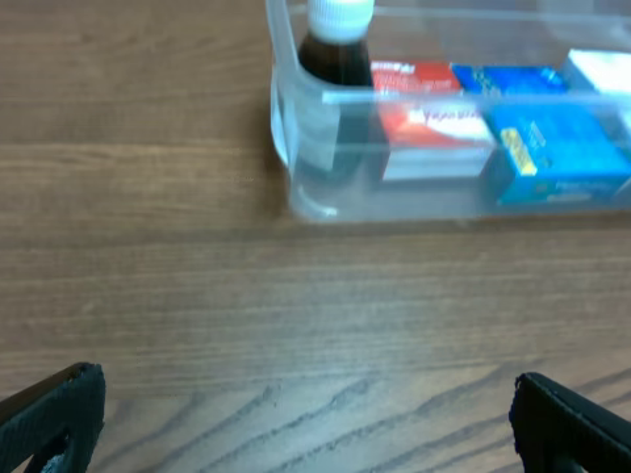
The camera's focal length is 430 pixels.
Input: The bottle near (334, 47) or the surface at (343, 100), which one's closer?
Output: Closer: the surface at (343, 100)
Input: The surface at (483, 220) or the surface at (17, 260), which one's closer?
Output: Closer: the surface at (17, 260)
Input: The surface at (351, 175) or the surface at (400, 24), which one's closer?
Output: Closer: the surface at (351, 175)
